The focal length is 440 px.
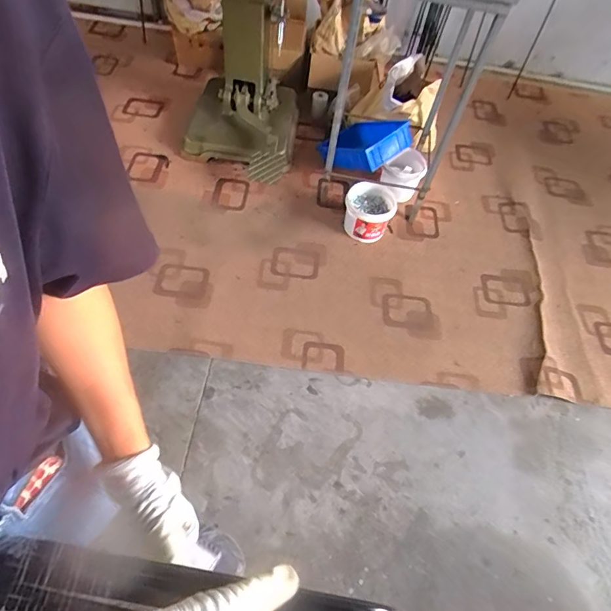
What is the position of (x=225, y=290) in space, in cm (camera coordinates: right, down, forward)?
(-27.7, -5.4, 151.1)

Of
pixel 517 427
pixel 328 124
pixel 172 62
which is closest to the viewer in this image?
pixel 517 427

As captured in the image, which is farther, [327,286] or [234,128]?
[234,128]

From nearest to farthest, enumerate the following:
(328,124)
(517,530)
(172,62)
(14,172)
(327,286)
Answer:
(14,172), (517,530), (327,286), (328,124), (172,62)

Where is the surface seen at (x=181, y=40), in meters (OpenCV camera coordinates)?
(-0.589, -1.264, 2.074)

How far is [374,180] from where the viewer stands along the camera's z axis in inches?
66.31

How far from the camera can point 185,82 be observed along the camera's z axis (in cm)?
207.1

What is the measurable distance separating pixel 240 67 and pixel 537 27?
132.3 centimetres

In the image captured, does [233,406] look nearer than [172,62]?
Yes

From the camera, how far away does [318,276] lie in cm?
158.1

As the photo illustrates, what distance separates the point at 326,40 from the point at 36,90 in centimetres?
207.0

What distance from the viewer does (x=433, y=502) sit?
3.885 feet

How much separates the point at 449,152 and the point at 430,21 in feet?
2.090

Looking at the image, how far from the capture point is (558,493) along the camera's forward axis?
122.1 cm

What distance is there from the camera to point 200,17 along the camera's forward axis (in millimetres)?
1941

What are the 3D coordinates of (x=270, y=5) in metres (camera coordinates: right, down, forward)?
(-0.132, -1.130, 1.639)

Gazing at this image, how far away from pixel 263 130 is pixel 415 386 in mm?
1148

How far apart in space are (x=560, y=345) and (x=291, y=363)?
2.968ft

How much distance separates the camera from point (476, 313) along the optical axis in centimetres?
153.9

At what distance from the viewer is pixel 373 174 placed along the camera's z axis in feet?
5.513

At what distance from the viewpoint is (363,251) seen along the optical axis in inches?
65.80

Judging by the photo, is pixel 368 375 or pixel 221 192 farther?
pixel 221 192

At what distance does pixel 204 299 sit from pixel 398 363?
26.84 inches
